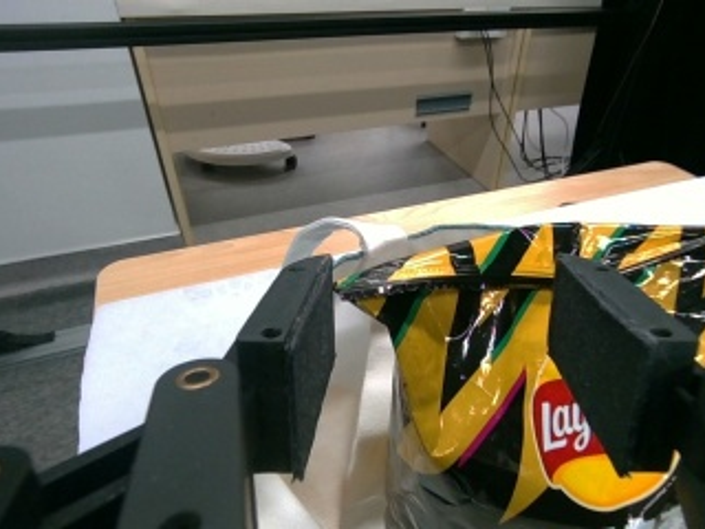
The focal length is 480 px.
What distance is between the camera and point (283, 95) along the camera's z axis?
143.0 centimetres

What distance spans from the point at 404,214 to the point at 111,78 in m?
1.015

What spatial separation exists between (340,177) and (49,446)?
1.337 metres

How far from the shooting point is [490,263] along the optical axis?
0.496 ft

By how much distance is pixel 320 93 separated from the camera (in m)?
1.464

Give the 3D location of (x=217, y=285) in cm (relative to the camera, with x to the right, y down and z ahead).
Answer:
(-12.3, 1.9, 45.0)

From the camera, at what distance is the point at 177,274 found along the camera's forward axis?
48.8 centimetres

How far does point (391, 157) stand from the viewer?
214.4 cm

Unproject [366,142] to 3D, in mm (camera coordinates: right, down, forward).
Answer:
(73, -586, 2294)

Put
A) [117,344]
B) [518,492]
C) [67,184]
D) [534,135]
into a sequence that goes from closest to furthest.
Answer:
[518,492] → [117,344] → [67,184] → [534,135]

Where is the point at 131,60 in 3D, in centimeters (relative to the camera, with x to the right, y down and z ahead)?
(-54.6, -50.7, 123.4)

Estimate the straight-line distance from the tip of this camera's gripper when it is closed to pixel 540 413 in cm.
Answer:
6.2

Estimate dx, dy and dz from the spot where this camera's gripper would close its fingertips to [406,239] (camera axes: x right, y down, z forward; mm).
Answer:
(7, -20, 119)

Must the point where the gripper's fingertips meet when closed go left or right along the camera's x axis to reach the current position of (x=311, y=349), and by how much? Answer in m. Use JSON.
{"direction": "left", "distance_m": 0.027}

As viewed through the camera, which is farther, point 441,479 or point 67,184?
point 67,184

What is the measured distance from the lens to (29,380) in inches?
46.17

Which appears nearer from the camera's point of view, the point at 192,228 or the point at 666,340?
the point at 666,340

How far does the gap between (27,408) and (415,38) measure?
4.597 feet

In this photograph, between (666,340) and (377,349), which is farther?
(377,349)

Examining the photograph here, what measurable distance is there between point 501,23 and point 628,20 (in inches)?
16.98

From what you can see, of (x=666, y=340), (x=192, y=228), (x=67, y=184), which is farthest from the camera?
(x=192, y=228)

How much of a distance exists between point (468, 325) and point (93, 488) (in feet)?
0.351

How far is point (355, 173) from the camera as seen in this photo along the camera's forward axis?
2020mm

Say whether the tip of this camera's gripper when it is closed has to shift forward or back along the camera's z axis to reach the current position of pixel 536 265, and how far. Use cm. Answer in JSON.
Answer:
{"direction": "forward", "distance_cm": 4.1}

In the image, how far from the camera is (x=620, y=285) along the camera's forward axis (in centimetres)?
8.6

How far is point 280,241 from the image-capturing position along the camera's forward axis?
538 millimetres

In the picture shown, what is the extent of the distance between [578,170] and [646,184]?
99.4 centimetres
